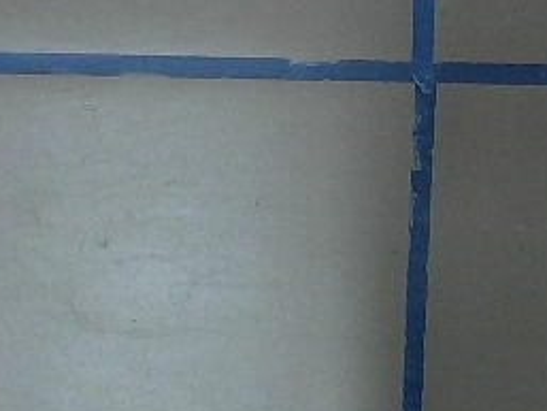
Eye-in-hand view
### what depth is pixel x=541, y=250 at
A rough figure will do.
approximately 19 in

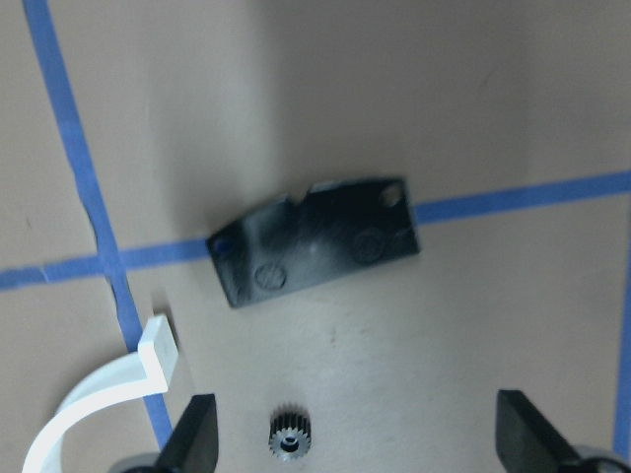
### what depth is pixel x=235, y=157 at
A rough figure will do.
approximately 8 in

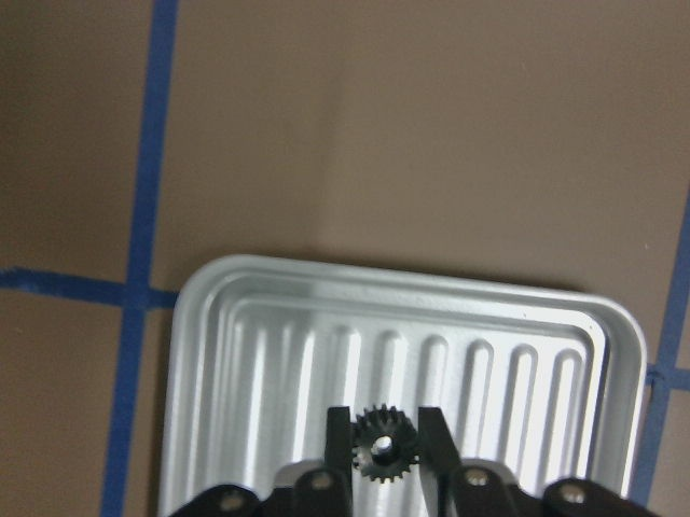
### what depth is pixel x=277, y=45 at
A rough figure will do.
approximately 8 in

